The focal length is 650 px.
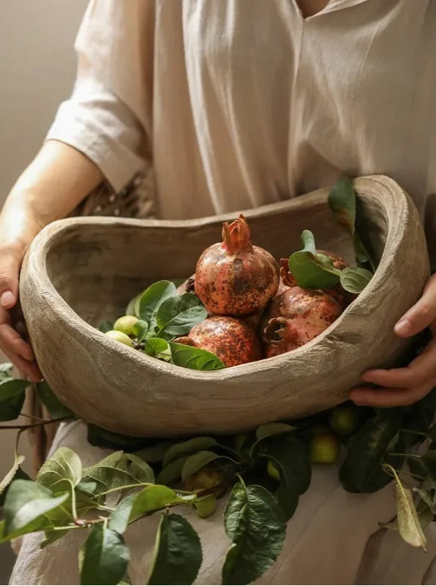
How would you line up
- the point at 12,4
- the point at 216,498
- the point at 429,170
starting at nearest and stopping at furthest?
the point at 216,498, the point at 429,170, the point at 12,4

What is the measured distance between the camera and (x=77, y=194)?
73 centimetres

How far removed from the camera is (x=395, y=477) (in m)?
0.51

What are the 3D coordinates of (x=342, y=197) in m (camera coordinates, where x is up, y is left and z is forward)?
(0.09, -0.12, 0.64)

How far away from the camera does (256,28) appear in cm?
63

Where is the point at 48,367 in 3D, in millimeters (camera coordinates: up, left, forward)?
(-61, 138, 531)

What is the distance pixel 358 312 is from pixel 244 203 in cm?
29

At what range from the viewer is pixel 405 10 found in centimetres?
56

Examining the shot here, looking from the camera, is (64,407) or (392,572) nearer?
(392,572)

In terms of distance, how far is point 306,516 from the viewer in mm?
501

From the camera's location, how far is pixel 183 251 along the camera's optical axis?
27.4 inches

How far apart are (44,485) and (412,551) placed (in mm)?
272

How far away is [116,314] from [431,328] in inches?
12.8

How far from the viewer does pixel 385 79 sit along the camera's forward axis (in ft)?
1.94

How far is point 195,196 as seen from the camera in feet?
2.65

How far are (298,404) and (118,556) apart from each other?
18cm

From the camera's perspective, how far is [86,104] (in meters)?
0.76

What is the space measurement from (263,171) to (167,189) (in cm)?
13

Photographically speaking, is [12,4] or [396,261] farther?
[12,4]

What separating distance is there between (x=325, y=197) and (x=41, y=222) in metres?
0.30

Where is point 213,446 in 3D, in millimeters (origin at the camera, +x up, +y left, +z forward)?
(-125, 3, 528)

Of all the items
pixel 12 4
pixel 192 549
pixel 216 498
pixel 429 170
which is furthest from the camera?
pixel 12 4

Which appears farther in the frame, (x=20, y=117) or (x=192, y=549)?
(x=20, y=117)
